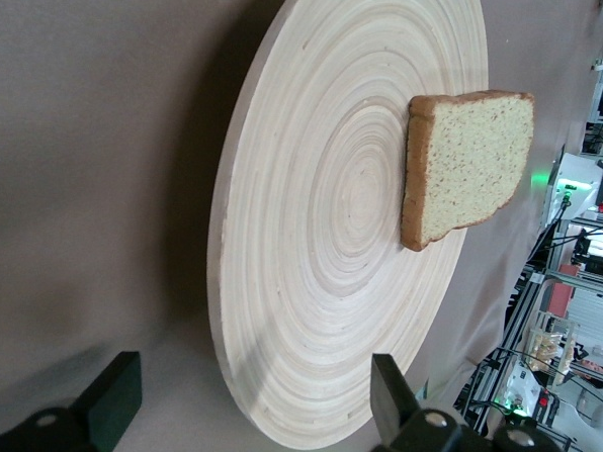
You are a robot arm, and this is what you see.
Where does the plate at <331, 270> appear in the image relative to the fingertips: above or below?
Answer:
above
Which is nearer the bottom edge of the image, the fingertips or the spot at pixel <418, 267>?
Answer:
the fingertips
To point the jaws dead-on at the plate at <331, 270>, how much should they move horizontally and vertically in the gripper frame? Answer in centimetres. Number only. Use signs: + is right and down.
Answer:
(4.1, -1.9)
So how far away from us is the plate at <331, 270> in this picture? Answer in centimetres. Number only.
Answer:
24.6
